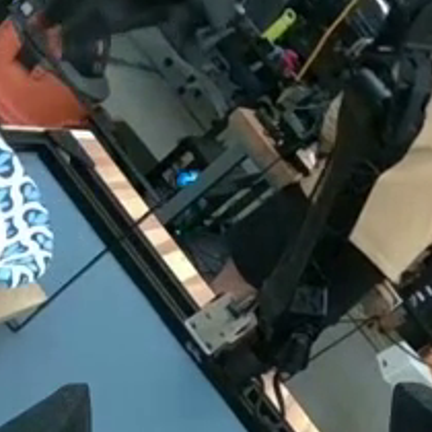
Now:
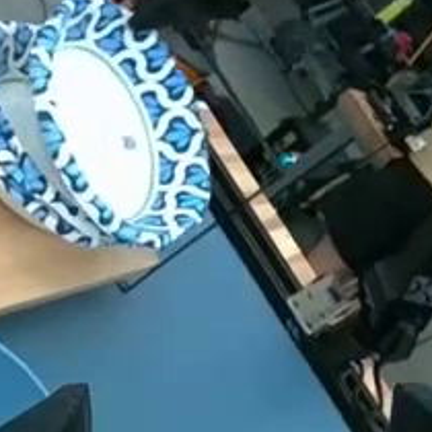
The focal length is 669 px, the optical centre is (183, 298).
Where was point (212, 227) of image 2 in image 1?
[101, 256]
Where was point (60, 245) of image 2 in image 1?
out of view
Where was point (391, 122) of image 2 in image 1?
[281, 137]
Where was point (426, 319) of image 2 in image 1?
[319, 328]
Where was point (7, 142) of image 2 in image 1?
out of view
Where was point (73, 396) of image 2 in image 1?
on the gripper
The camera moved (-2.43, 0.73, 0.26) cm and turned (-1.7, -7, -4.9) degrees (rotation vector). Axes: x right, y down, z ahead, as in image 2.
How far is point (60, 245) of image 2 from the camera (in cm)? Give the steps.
In image 1: out of view, so can't triangulate
Estimated depth: about 48.2 cm
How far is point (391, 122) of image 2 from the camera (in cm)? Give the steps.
In image 1: (281, 137)
Lens distortion: small
Corrected for the turn = (281, 137) rotated by (1.7, 7, 4.9) degrees = (382, 124)
Disparity in x = 382 - 391 = -9 px, too small to triangulate
Estimated depth: about 190.4 cm
